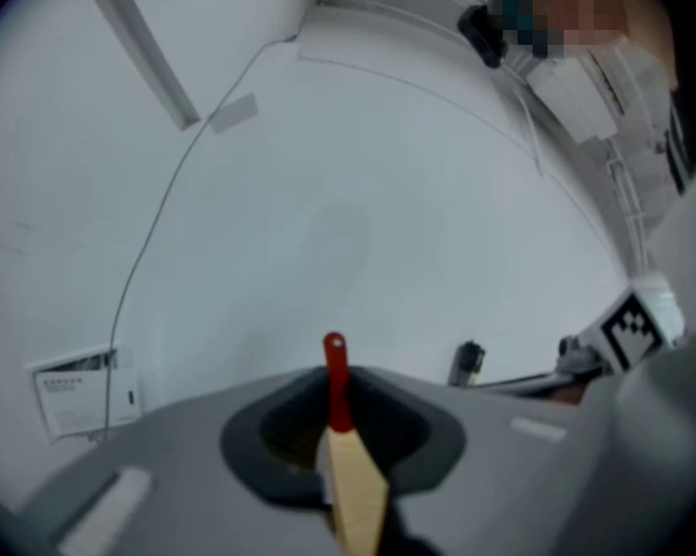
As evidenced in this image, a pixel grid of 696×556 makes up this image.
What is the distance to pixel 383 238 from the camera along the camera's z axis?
60.4 cm

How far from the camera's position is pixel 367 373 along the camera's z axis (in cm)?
10.0

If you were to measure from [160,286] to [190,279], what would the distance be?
0.398 ft

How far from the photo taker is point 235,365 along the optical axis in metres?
0.484

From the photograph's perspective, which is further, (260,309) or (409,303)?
(409,303)

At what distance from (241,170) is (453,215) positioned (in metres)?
0.793

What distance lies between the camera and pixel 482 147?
75.2 centimetres

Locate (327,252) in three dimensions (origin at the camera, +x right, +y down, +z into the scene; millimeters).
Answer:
(-62, -78, 565)

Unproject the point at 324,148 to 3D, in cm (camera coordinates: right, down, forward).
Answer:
(-7.7, -46.0, 58.6)

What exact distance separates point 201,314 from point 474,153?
1.315m

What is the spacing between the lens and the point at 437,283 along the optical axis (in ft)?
2.077

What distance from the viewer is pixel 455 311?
0.643 metres

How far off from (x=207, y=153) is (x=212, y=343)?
0.656 m

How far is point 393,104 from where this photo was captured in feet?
2.177

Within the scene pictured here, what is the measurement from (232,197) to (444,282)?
77.6 cm

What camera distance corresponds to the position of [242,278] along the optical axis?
508mm

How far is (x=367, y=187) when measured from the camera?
1.987 feet

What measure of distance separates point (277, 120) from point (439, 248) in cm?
77.8

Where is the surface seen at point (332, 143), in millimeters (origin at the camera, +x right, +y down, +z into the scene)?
(-51, -487, 592)

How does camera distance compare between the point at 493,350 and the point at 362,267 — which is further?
the point at 493,350
